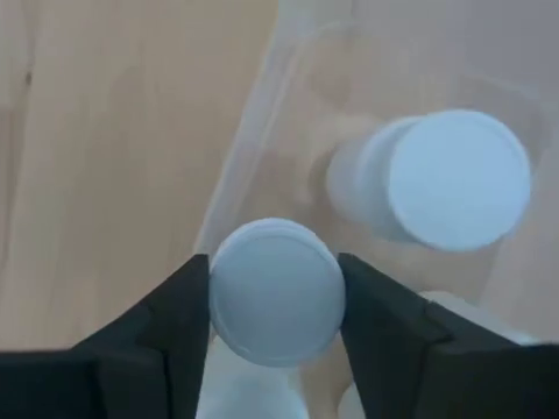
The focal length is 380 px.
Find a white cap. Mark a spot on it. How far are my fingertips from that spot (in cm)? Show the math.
Where the fingertips would meet: pixel (278, 270), depth ~ 10.9 cm
White cap: pixel (276, 272), depth ~ 8.8 cm
Forward = object depth - fingertip depth = 8.8 - 10.9 = -2.1 cm
Right of the fingertips ~ -0.3 cm
Down from the fingertips ~ -0.3 cm
Total distance = sqrt(forward**2 + right**2 + down**2) = sqrt((-2.1)**2 + (-0.3)**2 + (-0.3)**2) = 2.1 cm
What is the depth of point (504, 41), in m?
0.164
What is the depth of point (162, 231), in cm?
17.9
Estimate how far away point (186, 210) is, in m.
0.177
